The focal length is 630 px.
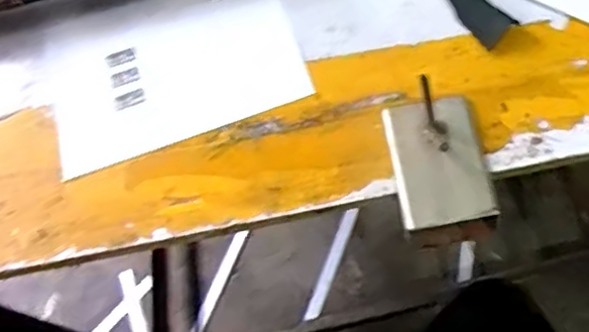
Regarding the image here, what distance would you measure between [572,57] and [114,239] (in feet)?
1.036

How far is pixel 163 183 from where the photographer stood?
42.2cm

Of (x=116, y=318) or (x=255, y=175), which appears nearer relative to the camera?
(x=255, y=175)

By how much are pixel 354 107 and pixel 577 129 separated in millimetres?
148

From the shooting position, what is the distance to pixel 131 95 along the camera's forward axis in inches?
18.02

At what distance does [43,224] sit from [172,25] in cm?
15.9

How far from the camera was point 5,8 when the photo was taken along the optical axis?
48.5cm

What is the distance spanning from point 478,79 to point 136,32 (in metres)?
0.251

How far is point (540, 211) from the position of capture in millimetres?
1035

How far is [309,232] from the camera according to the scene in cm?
114.0

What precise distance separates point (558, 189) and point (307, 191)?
779 mm

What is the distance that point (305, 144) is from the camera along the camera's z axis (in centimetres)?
41.7

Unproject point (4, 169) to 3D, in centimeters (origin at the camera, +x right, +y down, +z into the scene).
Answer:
(-18.1, 0.0, 44.8)

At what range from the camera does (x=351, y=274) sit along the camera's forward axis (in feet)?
3.649

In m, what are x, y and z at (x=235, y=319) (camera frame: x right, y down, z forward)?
(-0.091, 0.255, 1.134)

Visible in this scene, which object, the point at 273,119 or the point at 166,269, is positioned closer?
the point at 273,119

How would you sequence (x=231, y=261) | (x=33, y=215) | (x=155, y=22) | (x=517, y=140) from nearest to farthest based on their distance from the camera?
(x=517, y=140) < (x=33, y=215) < (x=155, y=22) < (x=231, y=261)

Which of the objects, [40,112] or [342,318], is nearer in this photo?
[40,112]

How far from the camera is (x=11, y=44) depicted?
503 mm

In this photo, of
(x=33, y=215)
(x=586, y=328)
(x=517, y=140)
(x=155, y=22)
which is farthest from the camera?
(x=586, y=328)

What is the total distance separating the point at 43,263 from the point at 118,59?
0.478 feet

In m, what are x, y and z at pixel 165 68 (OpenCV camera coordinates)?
(-0.088, -0.070, 0.462)

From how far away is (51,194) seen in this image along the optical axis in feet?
1.422
